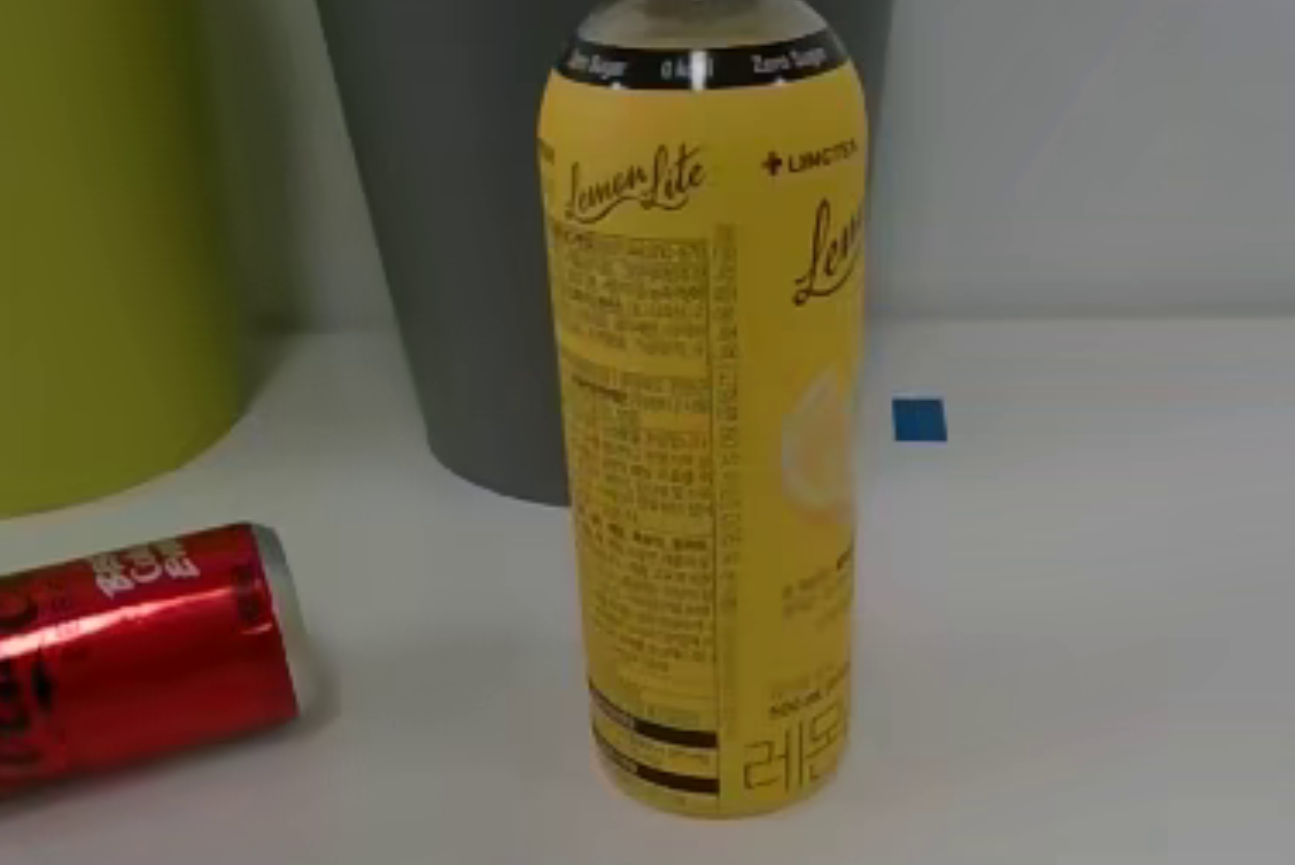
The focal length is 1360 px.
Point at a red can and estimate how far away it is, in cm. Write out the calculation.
Location: (77, 666)
Edges: (43, 569), (95, 776)
Size in the image = √((95 - 43)² + (776 - 569)²) = 213 px
Physical size ≈ 5.2 cm
Depth = focal length · physical size / size in the image = 1360 · 5.2 / 213 = 33.2 cm
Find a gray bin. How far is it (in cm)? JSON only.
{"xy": [466, 53], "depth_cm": 36.6}
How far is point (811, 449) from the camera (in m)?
0.27
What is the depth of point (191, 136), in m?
0.46
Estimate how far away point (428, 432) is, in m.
0.48
